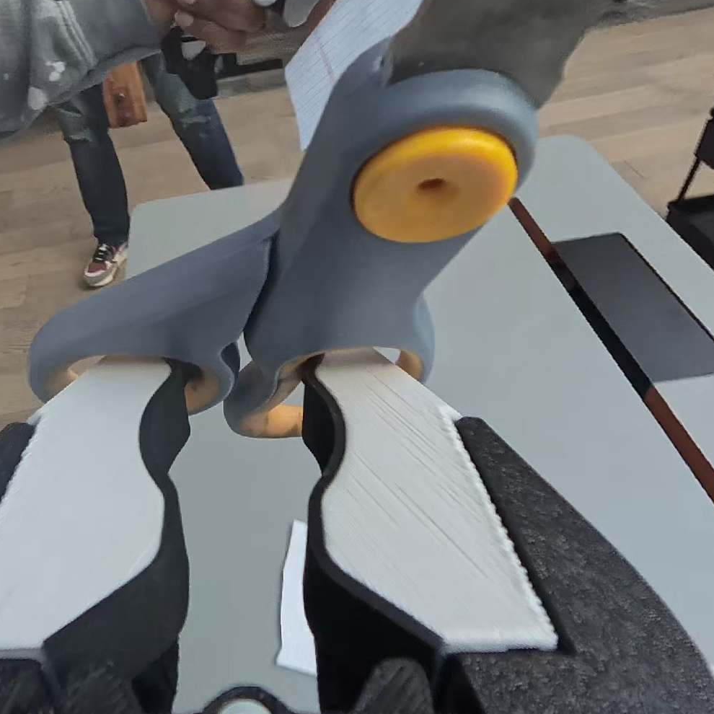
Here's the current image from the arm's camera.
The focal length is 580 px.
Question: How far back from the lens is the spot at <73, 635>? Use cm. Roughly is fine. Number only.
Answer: 6

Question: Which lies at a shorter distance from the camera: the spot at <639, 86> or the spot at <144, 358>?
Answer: spot at <144, 358>

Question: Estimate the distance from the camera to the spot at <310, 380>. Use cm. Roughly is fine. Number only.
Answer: 11

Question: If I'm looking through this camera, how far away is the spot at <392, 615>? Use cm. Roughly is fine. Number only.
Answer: 7

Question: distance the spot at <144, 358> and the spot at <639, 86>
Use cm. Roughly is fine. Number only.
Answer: 319

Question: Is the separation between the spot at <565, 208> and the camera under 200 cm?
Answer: yep

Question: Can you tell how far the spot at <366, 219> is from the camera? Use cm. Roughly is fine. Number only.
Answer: 7

